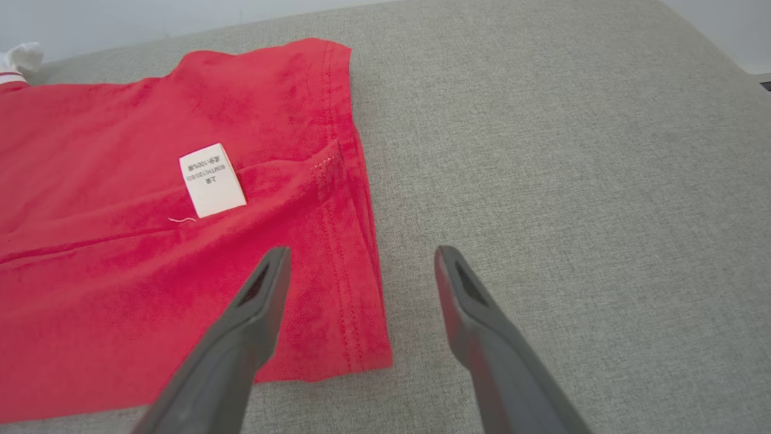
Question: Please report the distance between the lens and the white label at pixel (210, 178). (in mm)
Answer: 177

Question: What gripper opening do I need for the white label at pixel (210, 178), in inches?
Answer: 1.0

